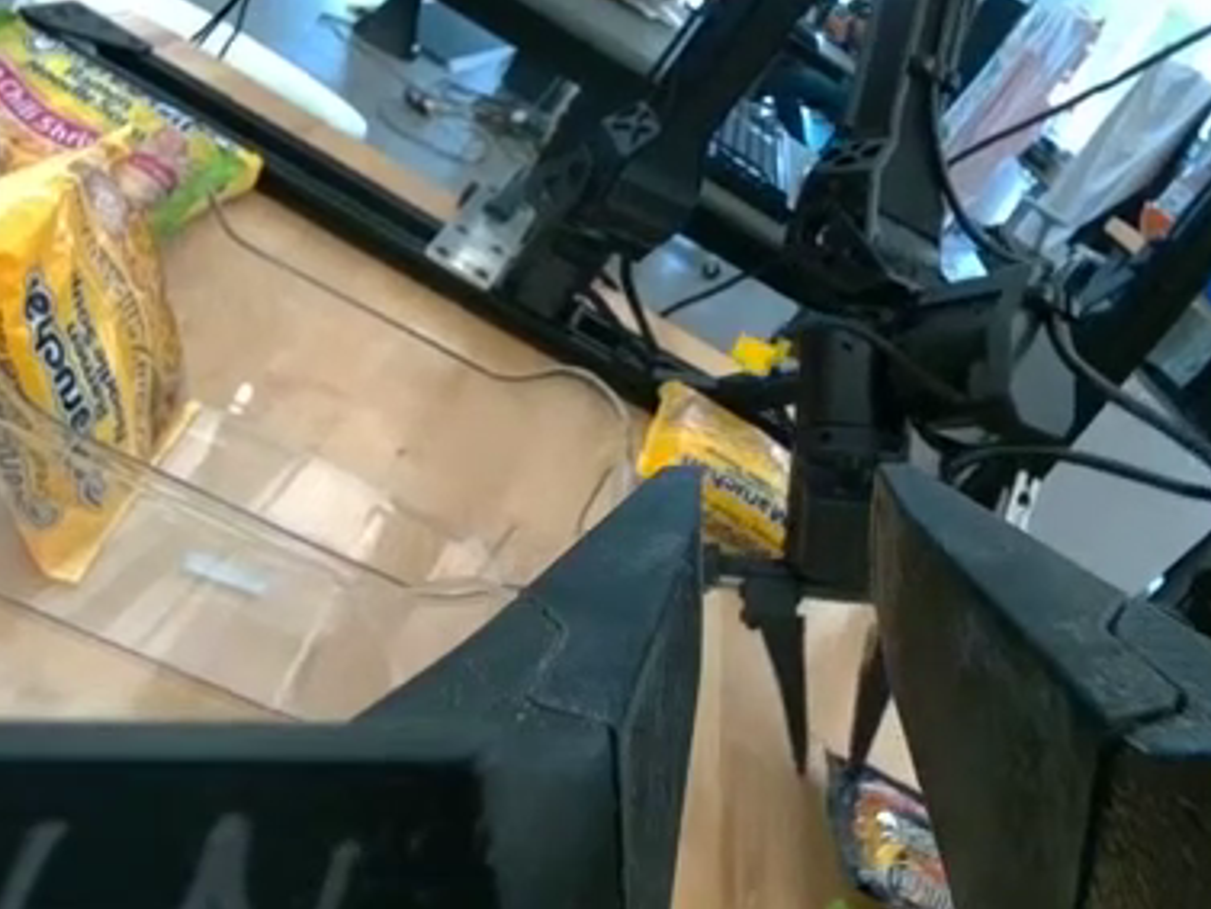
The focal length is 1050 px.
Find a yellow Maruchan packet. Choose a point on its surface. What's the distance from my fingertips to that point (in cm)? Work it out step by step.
Where the fingertips would meet: at (799, 530), depth: about 11.0 cm
Yellow Maruchan packet: at (46, 255), depth: about 35.5 cm
Forward = object depth - fingertip depth = 35.5 - 11.0 = 24.5 cm
Right of the fingertips: about -23.5 cm
Down from the fingertips: about -5.1 cm
Total distance = sqrt(forward^2 + right^2 + down^2) = sqrt(24.5^2 + (-23.5)^2 + (-5.1)^2) = 34.3 cm
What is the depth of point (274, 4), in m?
3.439
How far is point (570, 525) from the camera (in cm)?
57.8
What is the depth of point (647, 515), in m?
0.093
